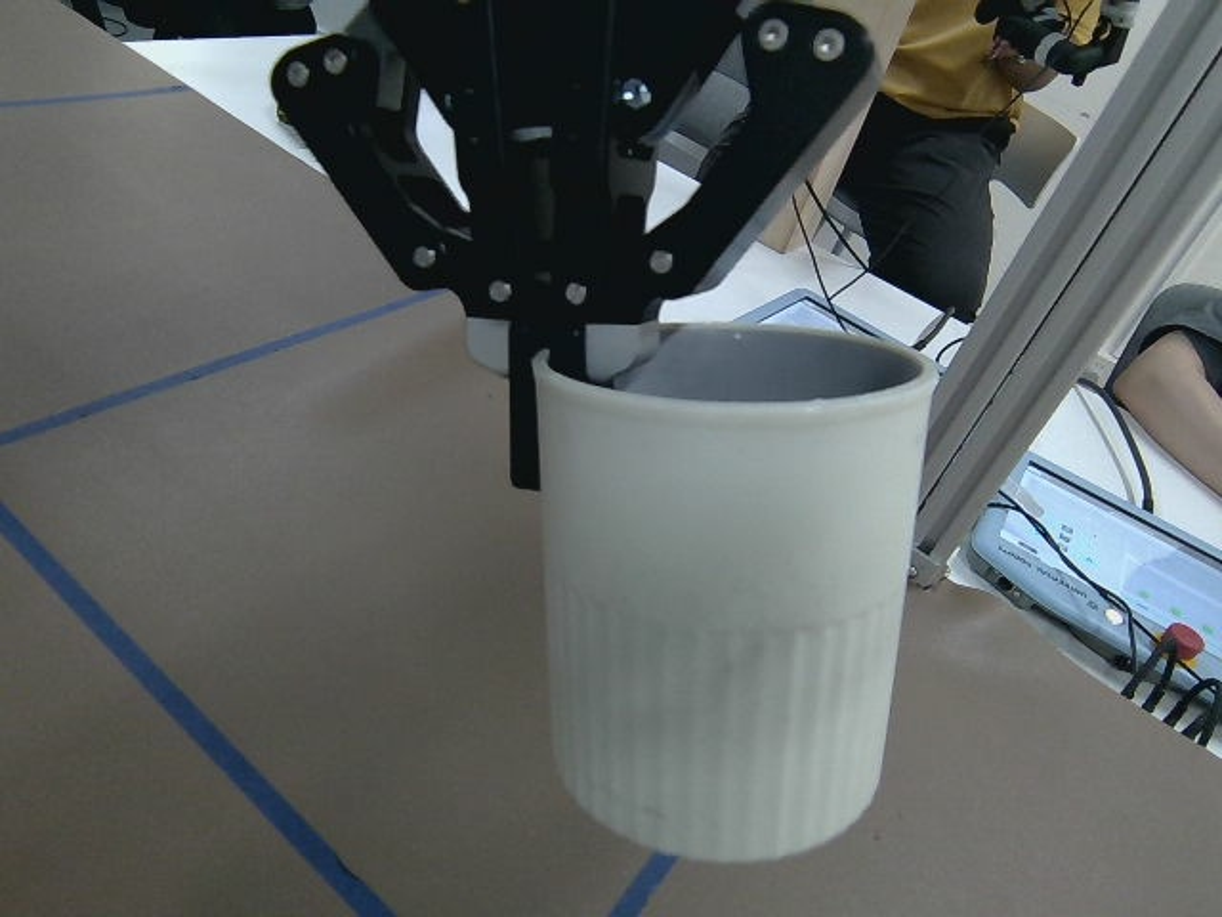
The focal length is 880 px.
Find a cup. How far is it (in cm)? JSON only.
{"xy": [728, 488], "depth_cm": 18.2}
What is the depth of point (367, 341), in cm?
63.4
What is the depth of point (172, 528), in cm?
45.9
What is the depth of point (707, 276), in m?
0.193
